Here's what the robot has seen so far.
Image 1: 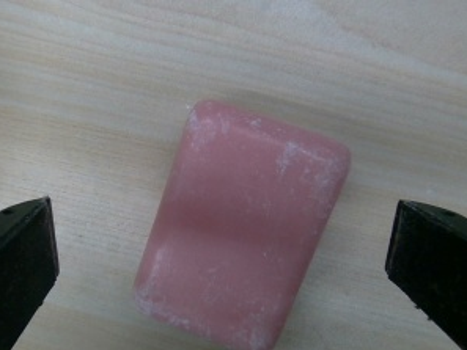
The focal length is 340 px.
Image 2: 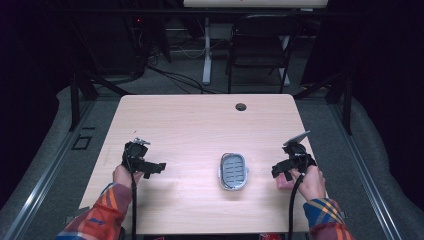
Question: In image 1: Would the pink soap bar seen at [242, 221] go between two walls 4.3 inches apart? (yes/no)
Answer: Yes.

